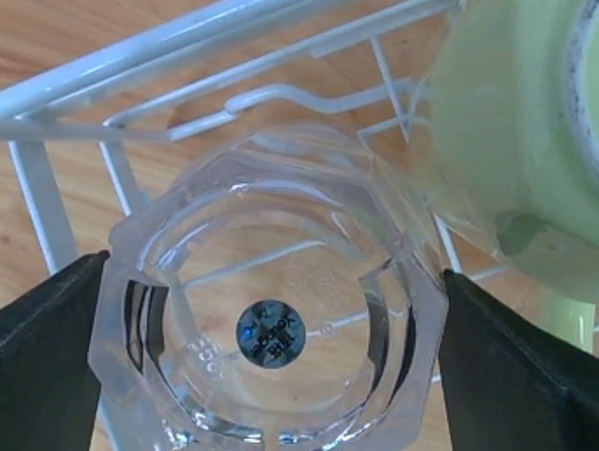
Operator: What depth would a depth sensor at the camera report for pixel (577, 360) in mm?
Robot: 97
Operator: What depth would a depth sensor at the camera report for pixel (238, 402) in mm?
Robot: 132
Operator: What depth would a depth sensor at the camera report for pixel (23, 305) in mm?
Robot: 115
